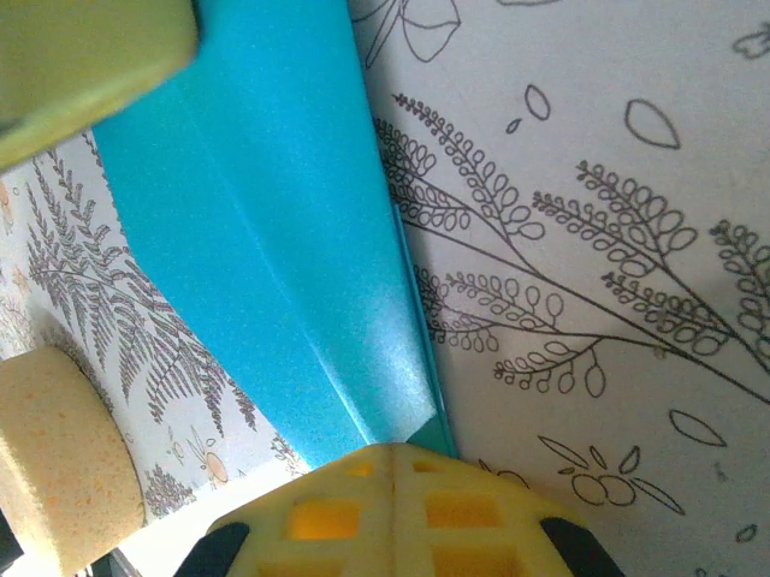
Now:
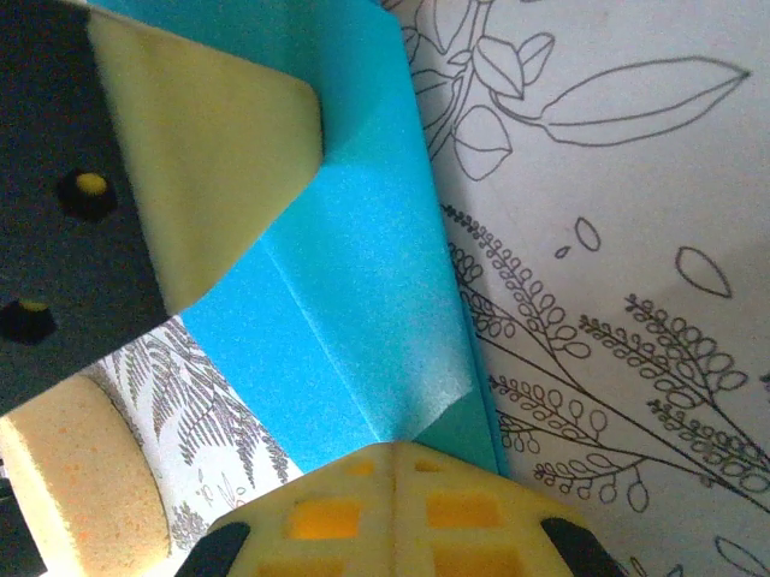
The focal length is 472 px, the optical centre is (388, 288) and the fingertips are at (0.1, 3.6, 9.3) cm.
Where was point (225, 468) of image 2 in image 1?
[194, 420]
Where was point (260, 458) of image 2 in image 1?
[227, 403]
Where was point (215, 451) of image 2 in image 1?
[184, 403]
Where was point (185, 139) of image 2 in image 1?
out of view
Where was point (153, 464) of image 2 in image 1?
[124, 429]
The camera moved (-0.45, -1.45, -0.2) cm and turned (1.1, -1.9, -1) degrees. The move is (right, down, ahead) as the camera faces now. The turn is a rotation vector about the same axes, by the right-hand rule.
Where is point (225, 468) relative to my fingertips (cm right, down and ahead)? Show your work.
In image 1: (194, 420)
Lens distortion: small
With the camera's turn undone = (194, 420) rotated by (-1.1, 1.9, 1) degrees = (209, 425)
Shift in y = 425 - 468 = -43 px
Pixels from centre = 425 - 288 = 137 px
Depth = (focal length * move down - pixels from centre * move ahead) / shift = (472 * (-1.45) - 137 * (-0.2)) / (-43) = (-684.4 - (-27.4)) / (-43) = -657 / (-43) = 15.3 cm
Right of the camera = (x - centre x) * depth / focal length = (225 - 388) * 15.3 / 472 = -5.3 cm
Down from the camera = (y - centre y) * depth / focal length = (468 - 288) * 15.3 / 472 = 5.8 cm
From the fingertips = (right, down, depth) - fingertips = (-5.3, 5.8, 15.3) - (0.1, 3.6, 9.3) = (-5.4, 2.2, 6.0) cm
Would the fingertips close on that exact spot? no
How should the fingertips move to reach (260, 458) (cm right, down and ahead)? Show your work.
In image 1: (227, 403)
Lens distortion: small
With the camera's turn undone = (227, 403) rotated by (-1.1, 1.9, 1) degrees = (242, 409)
Shift in y = 409 - 458 = -49 px
Pixels from centre = 409 - 288 = 121 px
Depth = (focal length * move down - pixels from centre * move ahead) / shift = (472 * (-1.45) - 121 * (-0.2)) / (-49) = (-684.4 - (-24.2)) / (-49) = -660.2 / (-49) = 13.5 cm
Right of the camera = (x - centre x) * depth / focal length = (260 - 388) * 13.5 / 472 = -3.7 cm
Down from the camera = (y - centre y) * depth / focal length = (458 - 288) * 13.5 / 472 = 4.9 cm
From the fingertips = (right, down, depth) - fingertips = (-3.7, 4.9, 13.5) - (0.1, 3.6, 9.3) = (-3.8, 1.3, 4.2) cm
Would the fingertips close on that exact spot? no
